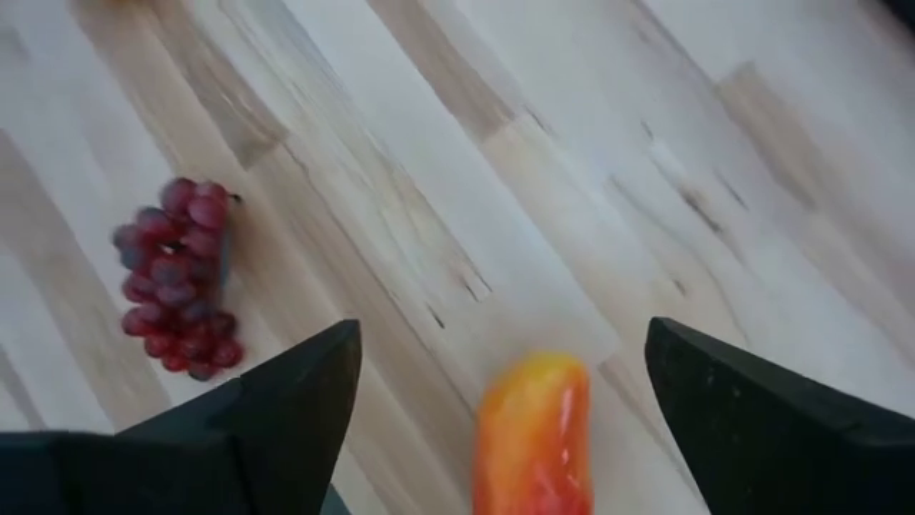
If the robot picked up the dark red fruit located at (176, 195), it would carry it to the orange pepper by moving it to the right in the frame.
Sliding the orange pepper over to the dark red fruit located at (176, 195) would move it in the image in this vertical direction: up.
